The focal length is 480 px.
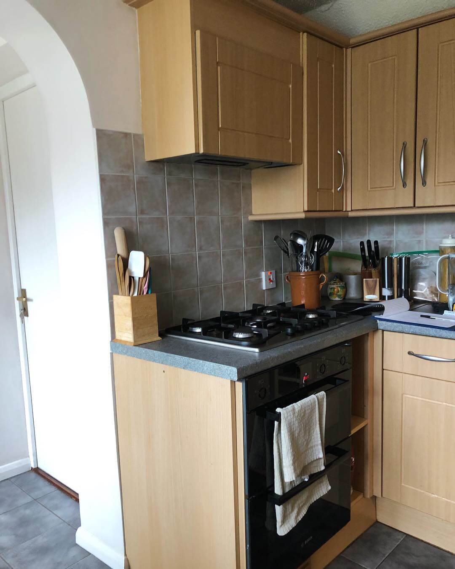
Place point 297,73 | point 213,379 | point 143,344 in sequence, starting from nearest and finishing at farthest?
point 213,379
point 143,344
point 297,73

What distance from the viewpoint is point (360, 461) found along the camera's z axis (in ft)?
6.89

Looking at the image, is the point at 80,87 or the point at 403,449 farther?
the point at 403,449

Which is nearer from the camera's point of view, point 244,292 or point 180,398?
point 180,398

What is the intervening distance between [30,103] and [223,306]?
54.1 inches

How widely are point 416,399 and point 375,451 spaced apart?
0.31 meters

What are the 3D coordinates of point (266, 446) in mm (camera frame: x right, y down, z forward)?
(121, 500, 1486)

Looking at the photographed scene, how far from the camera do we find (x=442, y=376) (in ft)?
6.08

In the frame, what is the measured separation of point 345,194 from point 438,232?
1.68 feet

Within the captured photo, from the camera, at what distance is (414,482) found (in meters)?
1.97

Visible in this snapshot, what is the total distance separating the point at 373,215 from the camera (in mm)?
2418

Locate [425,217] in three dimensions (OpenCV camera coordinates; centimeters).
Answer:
(100, -34, 244)

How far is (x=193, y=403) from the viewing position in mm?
1528

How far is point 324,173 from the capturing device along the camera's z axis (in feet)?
7.30

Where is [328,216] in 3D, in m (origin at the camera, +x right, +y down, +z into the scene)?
(0.47, -0.32, 2.27)

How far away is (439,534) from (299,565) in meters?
0.68

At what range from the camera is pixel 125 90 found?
1.80 m

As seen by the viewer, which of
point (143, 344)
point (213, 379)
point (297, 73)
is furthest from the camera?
point (297, 73)

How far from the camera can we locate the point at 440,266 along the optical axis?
225 cm

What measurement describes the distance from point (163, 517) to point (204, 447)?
389mm

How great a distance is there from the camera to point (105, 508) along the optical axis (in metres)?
1.94

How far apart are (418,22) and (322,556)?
2217mm

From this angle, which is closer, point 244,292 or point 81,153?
point 81,153
